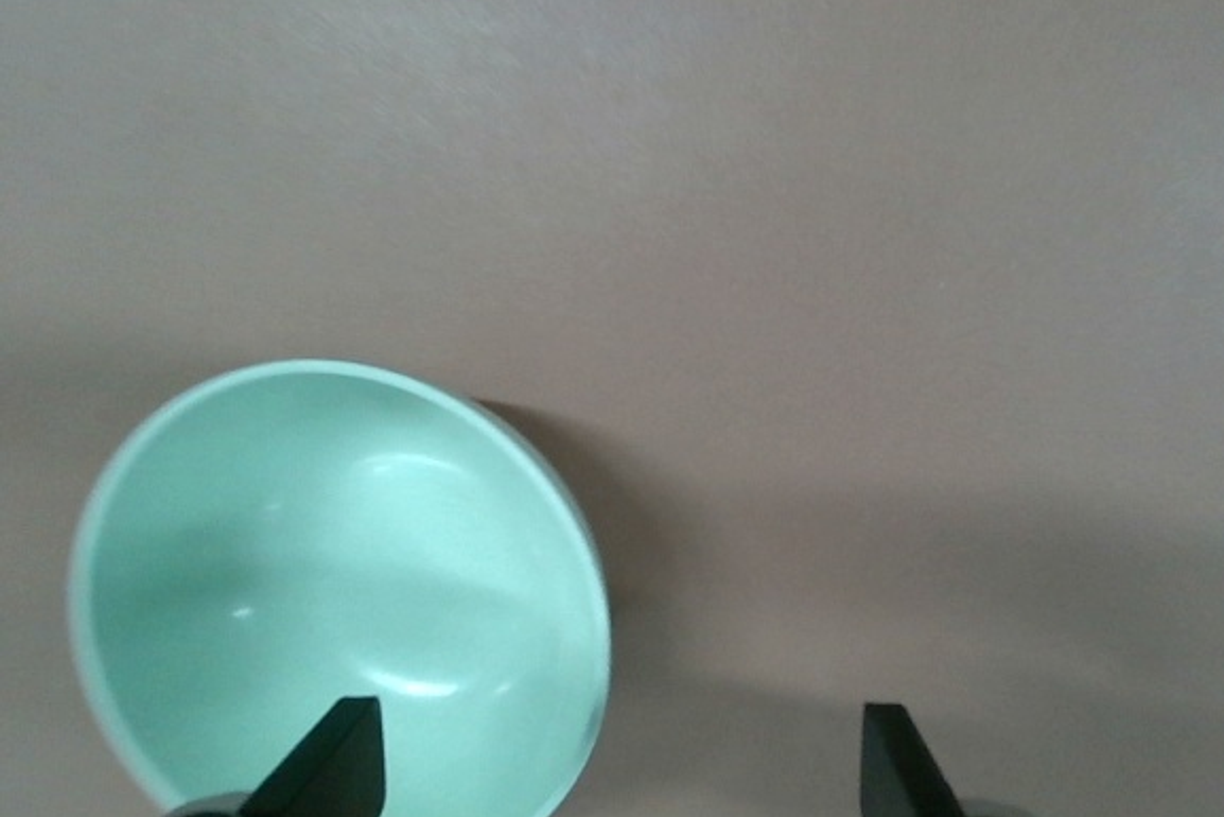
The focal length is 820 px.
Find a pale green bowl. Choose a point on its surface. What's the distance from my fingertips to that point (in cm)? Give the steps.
Where the fingertips would meet: pixel (630, 720), depth ≈ 16.4 cm
Pale green bowl: pixel (312, 533), depth ≈ 24.3 cm
Ahead = object depth - fingertip depth = 24.3 - 16.4 = 7.9 cm
Right of the fingertips ≈ -10.0 cm
Down from the fingertips ≈ -2.6 cm
Distance = sqrt(ahead^2 + right^2 + down^2) = sqrt(7.9^2 + (-10.0)^2 + (-2.6)^2) = 13.0 cm
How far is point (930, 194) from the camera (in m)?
0.22
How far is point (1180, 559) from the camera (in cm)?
22.8
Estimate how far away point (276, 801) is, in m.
0.12
